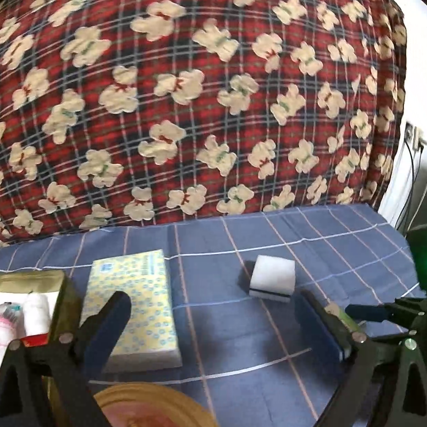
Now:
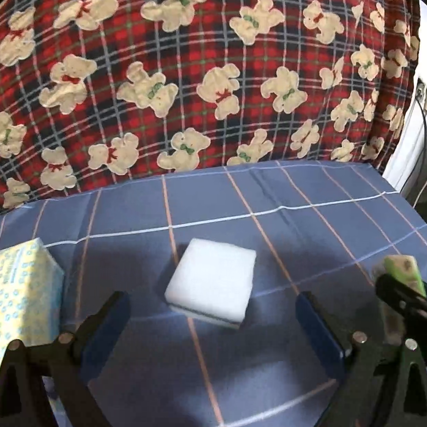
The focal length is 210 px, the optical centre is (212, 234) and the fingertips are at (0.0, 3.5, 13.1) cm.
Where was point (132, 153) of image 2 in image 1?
[200, 199]
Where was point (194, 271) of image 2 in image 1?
[264, 271]
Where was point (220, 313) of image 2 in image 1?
[282, 291]
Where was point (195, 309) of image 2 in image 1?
[268, 291]
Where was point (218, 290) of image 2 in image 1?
[279, 280]
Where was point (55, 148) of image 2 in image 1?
[144, 188]
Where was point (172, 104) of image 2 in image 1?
[231, 167]
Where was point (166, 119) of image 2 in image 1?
[226, 177]
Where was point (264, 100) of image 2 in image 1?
[290, 165]
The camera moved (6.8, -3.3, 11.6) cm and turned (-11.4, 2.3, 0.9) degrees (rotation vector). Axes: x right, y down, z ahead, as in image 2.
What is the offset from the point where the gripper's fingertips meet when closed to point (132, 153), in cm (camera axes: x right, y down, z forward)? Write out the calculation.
Same point in image 1: (200, 199)
Lens distortion: too large to triangulate
Depth by eye ~ 25.2 cm
Right of the camera ~ -10.7 cm
Down from the camera ~ -10.9 cm
From the fingertips = (right, down, depth) - fingertips = (-10.7, -10.9, 25.2) - (0.0, 3.5, 13.1) = (-10.7, -14.4, 12.1) cm
Between the fingers? no
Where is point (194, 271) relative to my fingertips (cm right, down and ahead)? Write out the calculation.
Same point in image 1: (264, 271)
Lens distortion: small
Without the rotation = (264, 271) rotated by (11.4, -2.3, -0.9) degrees = (255, 228)
Disparity in x = 255 - 194 = 61 px
Pixels from centre = 255 - 212 = 43 px
Depth = (focal length * move right - pixels from centre * move ahead) / disparity = (210 * 6.8 - 43 * 11.6) / 61 = (1428 - 498.8) / 61 = 929.2 / 61 = 15.2 cm
Right of the camera = (x - centre x) * depth / focal length = (194 - 212) * 15.2 / 210 = -1.3 cm
Down from the camera = (y - centre y) * depth / focal length = (271 - 234) * 15.2 / 210 = 2.7 cm
From the fingertips = (right, down, depth) - fingertips = (-1.3, 2.7, 15.2) - (0.0, 3.5, 13.1) = (-1.3, -0.8, 2.1) cm
Between the fingers? no
